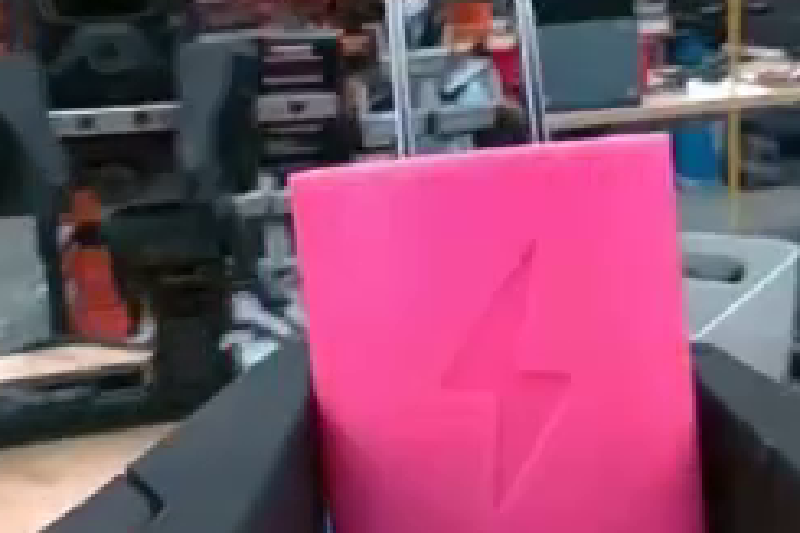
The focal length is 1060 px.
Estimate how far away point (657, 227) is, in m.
0.087
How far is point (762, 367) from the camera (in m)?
0.598
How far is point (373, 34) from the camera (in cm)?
231.6
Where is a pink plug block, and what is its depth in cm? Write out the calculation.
Pixel: (494, 299)
Opposite edges: (318, 403), (688, 362)
Apparent span = sqrt((688 - 318)**2 + (403 - 362)**2) = 372 px
True span ~ 3.1 cm
Distance from the camera = focal length * true span / apparent span = 1060 * 3.1 / 372 = 8.8 cm
